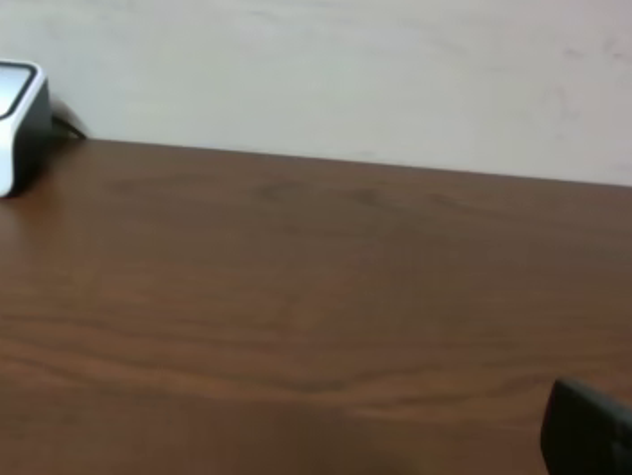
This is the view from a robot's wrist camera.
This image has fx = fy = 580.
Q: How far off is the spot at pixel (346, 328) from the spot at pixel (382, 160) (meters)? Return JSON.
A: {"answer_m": 0.284}
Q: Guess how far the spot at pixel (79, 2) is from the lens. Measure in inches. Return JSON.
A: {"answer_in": 20.6}
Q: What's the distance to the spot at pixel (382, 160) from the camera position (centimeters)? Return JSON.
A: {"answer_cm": 63.4}
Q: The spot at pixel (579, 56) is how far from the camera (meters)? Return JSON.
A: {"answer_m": 0.593}
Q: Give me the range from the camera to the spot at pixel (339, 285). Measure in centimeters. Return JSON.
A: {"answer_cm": 43.5}
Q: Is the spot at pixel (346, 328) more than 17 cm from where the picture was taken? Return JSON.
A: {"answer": true}
